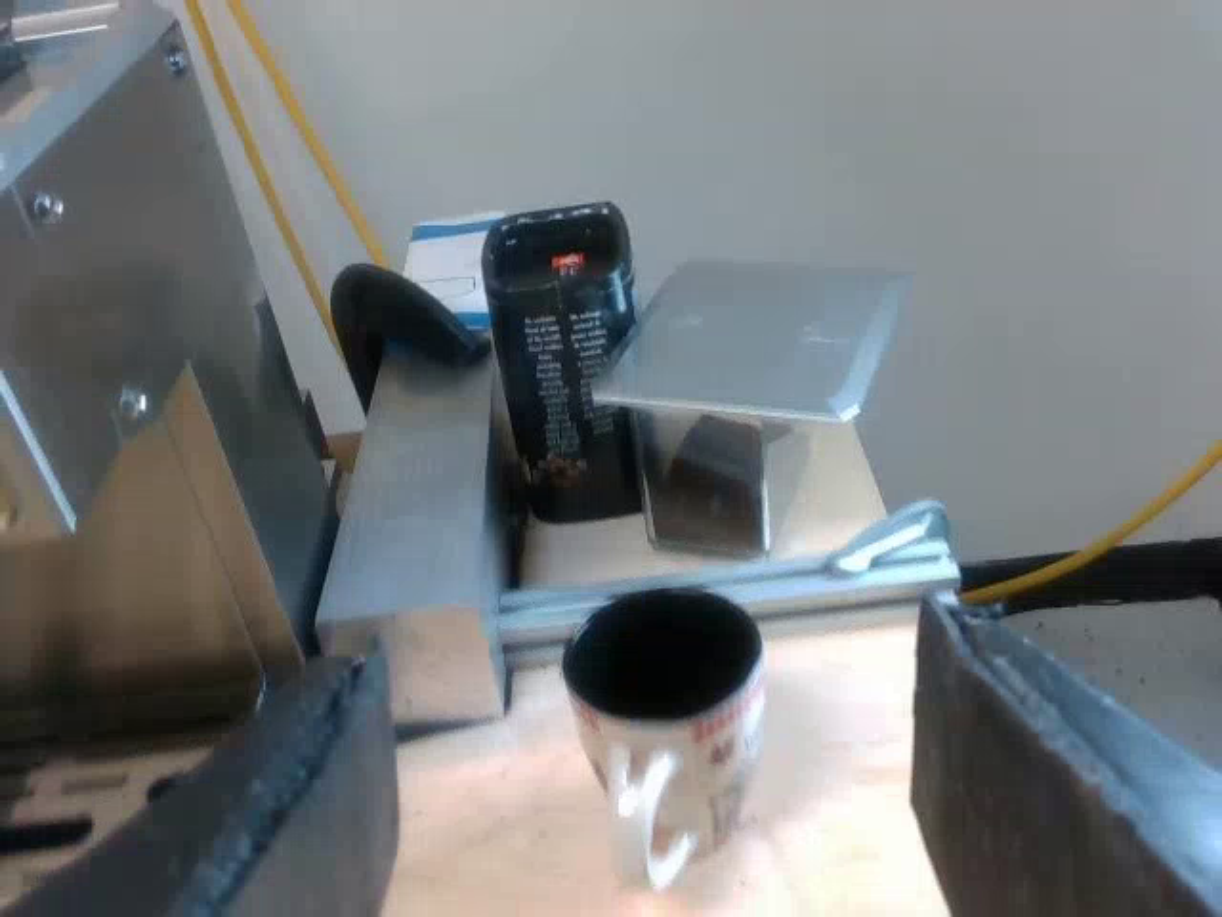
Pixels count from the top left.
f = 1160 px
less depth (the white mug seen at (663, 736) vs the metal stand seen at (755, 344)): the white mug
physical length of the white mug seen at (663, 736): 11.4cm
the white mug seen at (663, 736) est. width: 7.4cm
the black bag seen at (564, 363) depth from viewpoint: 65.0cm
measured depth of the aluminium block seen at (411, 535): 59.1cm
